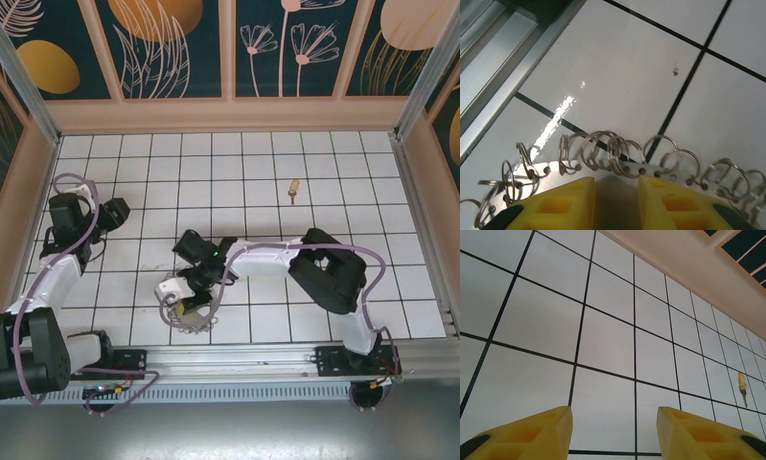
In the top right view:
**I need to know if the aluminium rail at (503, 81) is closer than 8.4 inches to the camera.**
yep

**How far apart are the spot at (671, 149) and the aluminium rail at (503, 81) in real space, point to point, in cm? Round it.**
My estimate is 12 centimeters.

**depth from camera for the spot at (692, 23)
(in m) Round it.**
It's 0.14 meters away.

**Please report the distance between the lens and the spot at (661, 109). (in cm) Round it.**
13 centimeters.

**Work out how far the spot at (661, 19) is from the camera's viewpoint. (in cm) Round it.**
Roughly 15 centimeters from the viewpoint.

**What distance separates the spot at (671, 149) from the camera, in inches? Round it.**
The spot at (671, 149) sits about 5 inches away.

